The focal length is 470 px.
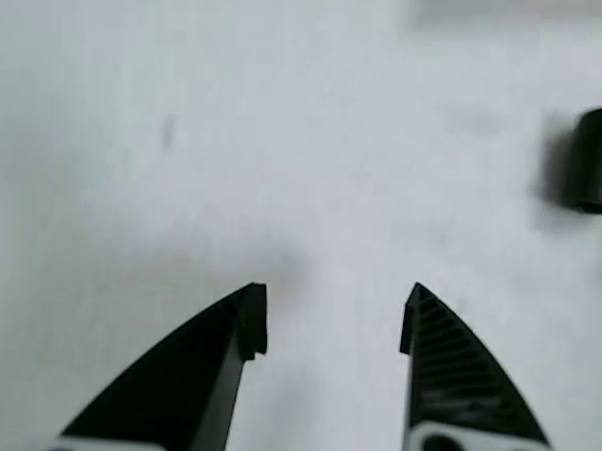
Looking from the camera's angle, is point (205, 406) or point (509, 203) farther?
point (509, 203)

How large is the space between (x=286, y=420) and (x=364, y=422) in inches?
1.05

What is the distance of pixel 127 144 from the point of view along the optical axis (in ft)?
0.63

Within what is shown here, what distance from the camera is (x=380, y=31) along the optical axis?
0.638ft

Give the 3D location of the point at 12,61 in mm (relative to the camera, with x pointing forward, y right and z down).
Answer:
(209, -129, -73)

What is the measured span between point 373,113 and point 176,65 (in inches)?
3.37

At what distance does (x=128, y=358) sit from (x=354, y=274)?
8.9 centimetres

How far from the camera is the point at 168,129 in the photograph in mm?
193

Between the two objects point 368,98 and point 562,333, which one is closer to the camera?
point 562,333

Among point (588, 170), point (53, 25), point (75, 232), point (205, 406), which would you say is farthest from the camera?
point (53, 25)

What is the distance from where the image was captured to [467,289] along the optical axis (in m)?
0.17

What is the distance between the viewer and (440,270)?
169 mm

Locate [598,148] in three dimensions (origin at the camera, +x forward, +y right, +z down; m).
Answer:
(0.159, 0.098, -0.025)

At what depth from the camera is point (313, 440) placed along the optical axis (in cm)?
16.0

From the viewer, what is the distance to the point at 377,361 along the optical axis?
16.4 cm

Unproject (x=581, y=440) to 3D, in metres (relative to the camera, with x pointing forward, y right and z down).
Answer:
(0.153, 0.090, 0.069)

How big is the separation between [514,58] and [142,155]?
15.1 centimetres

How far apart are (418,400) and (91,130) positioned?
170 mm

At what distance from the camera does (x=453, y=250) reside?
17.0 centimetres

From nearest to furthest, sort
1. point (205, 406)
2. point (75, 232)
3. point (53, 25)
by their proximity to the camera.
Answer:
point (205, 406) < point (75, 232) < point (53, 25)

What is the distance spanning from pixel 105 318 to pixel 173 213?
0.05m

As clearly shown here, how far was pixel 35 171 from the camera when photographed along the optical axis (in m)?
0.19
